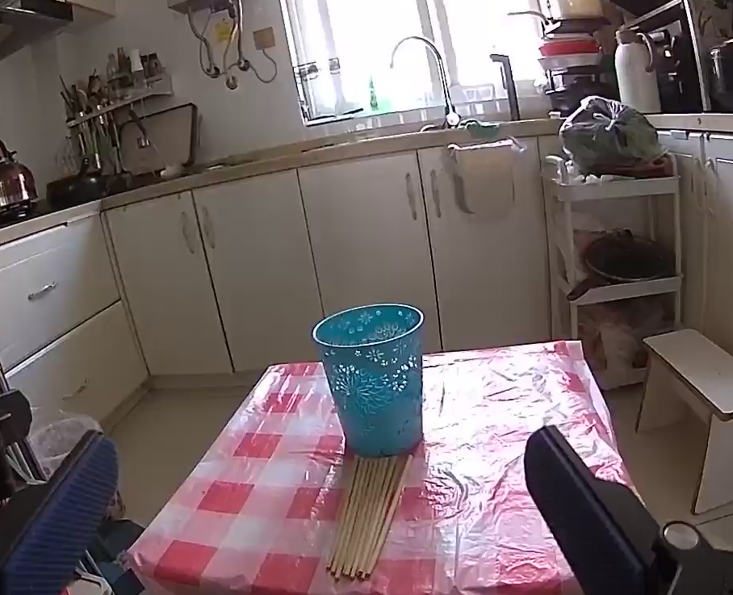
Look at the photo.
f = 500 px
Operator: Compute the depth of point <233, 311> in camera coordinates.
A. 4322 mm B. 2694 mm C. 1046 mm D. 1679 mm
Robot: D
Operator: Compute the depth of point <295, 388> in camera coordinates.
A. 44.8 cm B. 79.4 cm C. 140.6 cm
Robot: B
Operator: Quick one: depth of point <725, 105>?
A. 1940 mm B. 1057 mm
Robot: B
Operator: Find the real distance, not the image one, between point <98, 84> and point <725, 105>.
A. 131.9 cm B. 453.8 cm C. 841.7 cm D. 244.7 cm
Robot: D
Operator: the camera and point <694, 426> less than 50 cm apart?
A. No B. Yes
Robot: A
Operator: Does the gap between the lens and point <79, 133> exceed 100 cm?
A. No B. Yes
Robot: B
